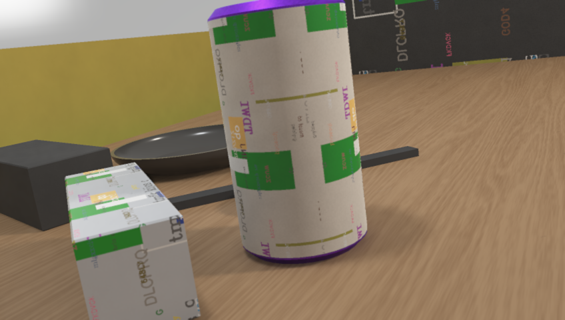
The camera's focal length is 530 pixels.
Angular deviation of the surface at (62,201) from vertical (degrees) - 0°
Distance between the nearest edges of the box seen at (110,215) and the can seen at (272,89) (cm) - 3.6 centimeters
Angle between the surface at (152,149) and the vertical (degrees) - 55°
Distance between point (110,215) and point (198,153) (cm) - 22.5 centimeters
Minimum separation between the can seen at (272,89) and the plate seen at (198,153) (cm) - 14.8 centimeters
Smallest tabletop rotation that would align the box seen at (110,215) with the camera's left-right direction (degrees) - 67°
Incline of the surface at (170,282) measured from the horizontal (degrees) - 90°
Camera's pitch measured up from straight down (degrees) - 77°
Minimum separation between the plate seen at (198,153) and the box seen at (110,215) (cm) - 11.4 centimeters
